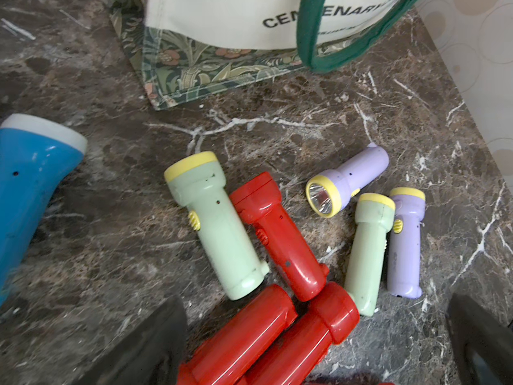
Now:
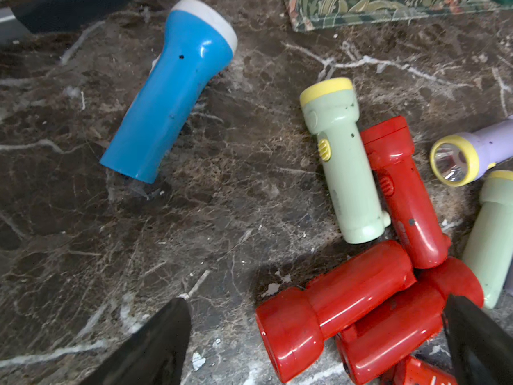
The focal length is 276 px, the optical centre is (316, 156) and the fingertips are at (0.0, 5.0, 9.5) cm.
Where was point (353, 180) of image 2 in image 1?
[225, 242]
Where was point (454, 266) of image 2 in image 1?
[332, 290]
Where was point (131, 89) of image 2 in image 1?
out of view
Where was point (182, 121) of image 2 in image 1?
[30, 233]
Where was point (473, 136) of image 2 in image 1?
[334, 172]
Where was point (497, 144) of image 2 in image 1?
[356, 173]
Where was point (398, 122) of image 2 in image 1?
[263, 178]
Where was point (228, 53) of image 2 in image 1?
[75, 155]
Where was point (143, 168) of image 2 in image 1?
out of view
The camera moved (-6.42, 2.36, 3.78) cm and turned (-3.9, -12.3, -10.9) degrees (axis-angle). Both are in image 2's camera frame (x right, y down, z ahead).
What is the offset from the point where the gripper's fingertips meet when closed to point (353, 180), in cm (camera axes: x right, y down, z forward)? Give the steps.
Match in image 1: (225, 242)
Lens distortion: small
Without the rotation = (225, 242) rotated by (3.9, 12.3, 10.9) degrees = (276, 206)
Parallax in x = 276 − 353 = -77 px
Pixels from centre = 276 − 316 = -40 px
Depth = (focal length × move right − pixels from centre × move ahead) / parallax = (276 × (-6.42) − (-40) × 3.78) / (-77) = (-1771.92 − (-151.2)) / (-77) = -1620.72 / (-77) = 21.0 cm
Right of the camera = (x − centre x) × depth / focal length = (353 − 316) × 21.0 / 276 = 2.8 cm
Down from the camera = (y − centre y) × depth / focal length = (180 − 156) × 21.0 / 276 = 1.8 cm
From the fingertips = (right, down, depth) − fingertips = (2.8, 1.8, 21.0) − (0.0, 5.0, 9.5) = (2.8, -3.2, 11.5) cm
Between the fingers? no
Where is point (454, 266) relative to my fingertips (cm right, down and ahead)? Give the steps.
Match in image 1: (332, 290)
Lens distortion: small
Without the rotation = (332, 290) rotated by (3.9, 12.3, 10.9) degrees = (367, 277)
Parallax in x = 367 − 454 = -87 px
Pixels from centre = 367 − 316 = 51 px
Depth = (focal length × move right − pixels from centre × move ahead) / parallax = (276 × (-6.42) − 51 × 3.78) / (-87) = (-1771.92 − 192.78) / (-87) = -1964.7 / (-87) = 22.6 cm
Right of the camera ≈ 11.4 cm
Down from the camera ≈ 8.4 cm
From the fingertips = (right, down, depth) − fingertips = (11.4, 8.4, 22.6) − (0.0, 5.0, 9.5) = (11.4, 3.4, 13.1) cm
Between the fingers? no
